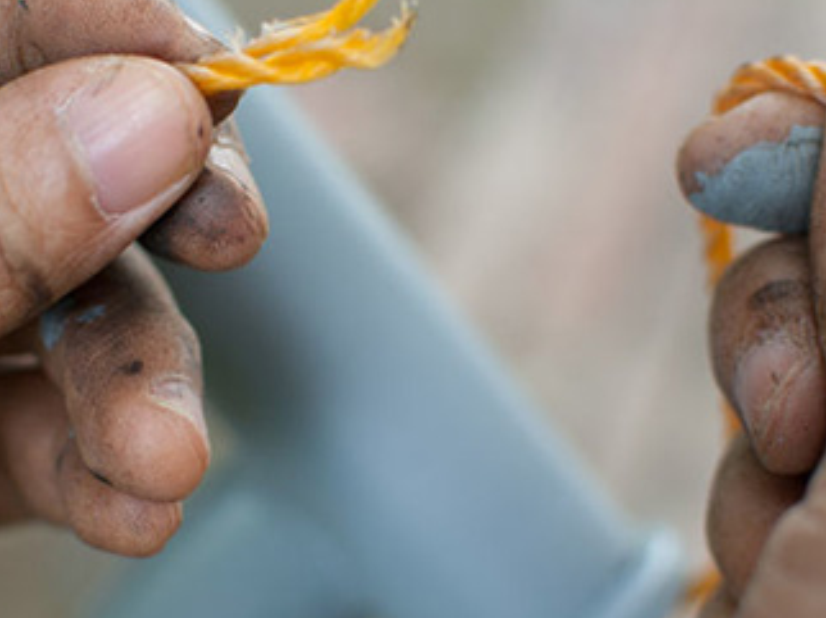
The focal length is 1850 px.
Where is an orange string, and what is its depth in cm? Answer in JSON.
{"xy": [311, 42], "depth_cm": 19.7}
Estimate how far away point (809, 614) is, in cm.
17.8
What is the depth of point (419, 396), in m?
0.243
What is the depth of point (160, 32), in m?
0.200
